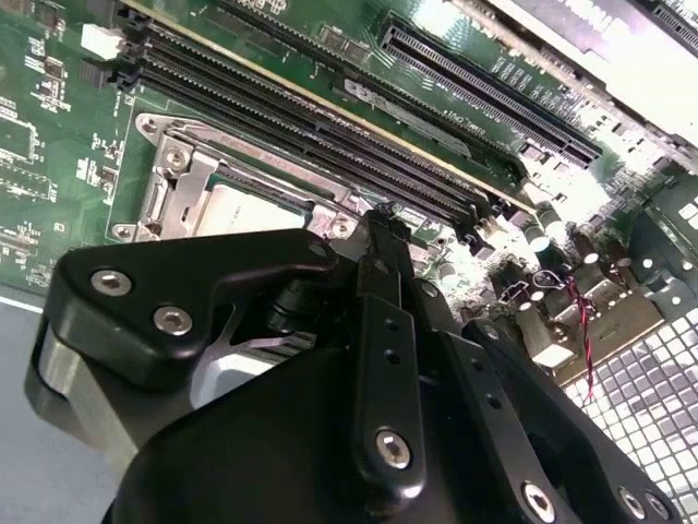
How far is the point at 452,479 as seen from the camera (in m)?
0.072

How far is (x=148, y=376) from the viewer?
6.8cm

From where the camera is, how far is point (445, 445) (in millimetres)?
78

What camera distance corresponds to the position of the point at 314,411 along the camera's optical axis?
0.074 m

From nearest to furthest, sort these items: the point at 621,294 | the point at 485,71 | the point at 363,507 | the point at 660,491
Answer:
the point at 363,507 → the point at 660,491 → the point at 485,71 → the point at 621,294

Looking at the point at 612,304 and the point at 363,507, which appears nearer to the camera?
the point at 363,507

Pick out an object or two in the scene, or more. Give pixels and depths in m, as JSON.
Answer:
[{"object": "cpu", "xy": [249, 207], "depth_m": 0.171}, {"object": "cover", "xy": [189, 190], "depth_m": 0.166}]

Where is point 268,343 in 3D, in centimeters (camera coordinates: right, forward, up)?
(-2.0, 11.1, -2.2)

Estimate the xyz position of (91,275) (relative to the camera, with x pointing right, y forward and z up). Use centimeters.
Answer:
(-4.3, 7.2, -0.3)

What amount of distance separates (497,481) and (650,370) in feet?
0.489

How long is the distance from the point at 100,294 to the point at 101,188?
0.408ft

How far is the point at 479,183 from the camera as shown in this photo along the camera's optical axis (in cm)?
13.5

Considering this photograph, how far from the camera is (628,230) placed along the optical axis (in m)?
0.190

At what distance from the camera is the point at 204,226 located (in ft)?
0.580

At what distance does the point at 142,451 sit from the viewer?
57mm

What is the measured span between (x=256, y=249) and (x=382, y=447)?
5.5 cm

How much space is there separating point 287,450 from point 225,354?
4.2cm

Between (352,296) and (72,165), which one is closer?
(352,296)
